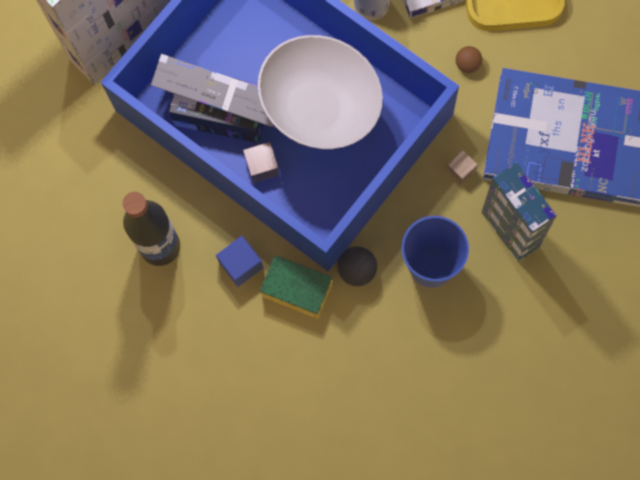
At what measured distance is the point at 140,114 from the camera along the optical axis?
1.905m

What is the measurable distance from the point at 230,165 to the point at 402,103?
0.883 feet

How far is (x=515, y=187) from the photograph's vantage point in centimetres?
179.2

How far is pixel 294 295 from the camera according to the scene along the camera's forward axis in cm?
190.6

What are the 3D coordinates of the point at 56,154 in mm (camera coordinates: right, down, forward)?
(-388, -126, 2008)

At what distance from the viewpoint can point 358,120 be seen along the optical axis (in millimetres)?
1907

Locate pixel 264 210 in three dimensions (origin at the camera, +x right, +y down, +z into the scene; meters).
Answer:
(-0.077, -0.041, 1.882)

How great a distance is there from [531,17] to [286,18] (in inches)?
14.33

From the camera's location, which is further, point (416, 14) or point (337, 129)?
point (416, 14)

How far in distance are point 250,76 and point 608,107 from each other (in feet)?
1.723

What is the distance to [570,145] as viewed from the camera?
195.6 centimetres

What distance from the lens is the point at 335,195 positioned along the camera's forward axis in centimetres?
197.7

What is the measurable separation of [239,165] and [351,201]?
173 mm

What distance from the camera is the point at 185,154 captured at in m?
1.931

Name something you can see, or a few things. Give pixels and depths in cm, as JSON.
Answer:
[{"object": "block", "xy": [239, 261], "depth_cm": 191.2}, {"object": "cube", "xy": [461, 167], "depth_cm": 195.2}]

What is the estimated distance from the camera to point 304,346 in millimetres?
1927
